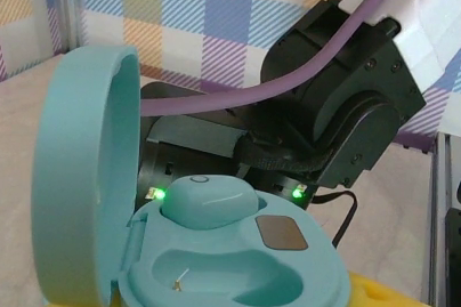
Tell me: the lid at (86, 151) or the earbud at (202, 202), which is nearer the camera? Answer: The lid is closer.
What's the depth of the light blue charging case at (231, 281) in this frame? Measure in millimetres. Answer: Estimated at 77 mm.
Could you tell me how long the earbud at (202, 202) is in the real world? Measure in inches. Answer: It comes to about 0.8 in.
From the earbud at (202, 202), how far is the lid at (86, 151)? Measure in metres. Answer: roughly 0.040 m
